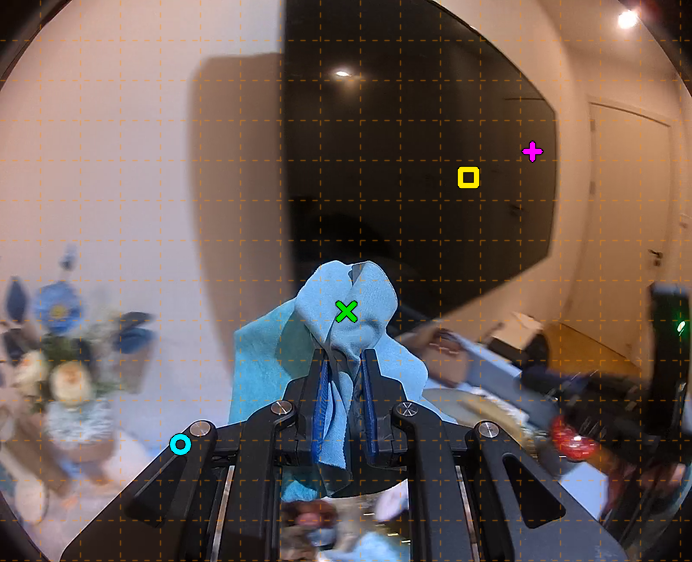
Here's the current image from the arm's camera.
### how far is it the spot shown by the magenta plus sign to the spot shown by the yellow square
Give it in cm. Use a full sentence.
Measured in 3D, the distance from the spot shown by the magenta plus sign to the spot shown by the yellow square is 34.4 centimetres.

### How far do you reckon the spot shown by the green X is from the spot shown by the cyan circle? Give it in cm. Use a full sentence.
The distance separating the spot shown by the green X and the spot shown by the cyan circle is roughly 7.9 centimetres.

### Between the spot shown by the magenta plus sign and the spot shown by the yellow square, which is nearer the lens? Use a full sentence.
The spot shown by the yellow square and the spot shown by the magenta plus sign differ in depth, and the closer of them is the spot shown by the yellow square.

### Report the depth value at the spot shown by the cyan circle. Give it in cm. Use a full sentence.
From where the picture was taken, the spot shown by the cyan circle is about 5.5 centimetres away.

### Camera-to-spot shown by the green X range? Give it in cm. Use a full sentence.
Along the camera's viewing axis, the spot shown by the green X is 10.8 centimetres out.

